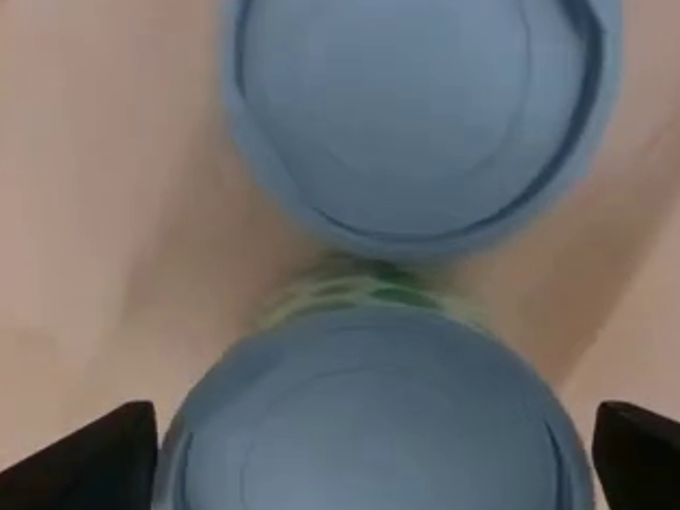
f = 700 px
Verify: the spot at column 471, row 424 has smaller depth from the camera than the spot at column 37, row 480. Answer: no
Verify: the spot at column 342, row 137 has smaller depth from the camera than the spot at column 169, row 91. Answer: yes
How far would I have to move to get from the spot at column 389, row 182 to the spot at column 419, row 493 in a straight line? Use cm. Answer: roughly 4.9 centimeters
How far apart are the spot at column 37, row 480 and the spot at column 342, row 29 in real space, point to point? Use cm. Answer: roughly 7.9 centimeters
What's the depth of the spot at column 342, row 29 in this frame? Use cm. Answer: Roughly 11.3 centimeters from the viewpoint.
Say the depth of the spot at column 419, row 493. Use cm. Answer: Estimated at 10.0 centimeters.
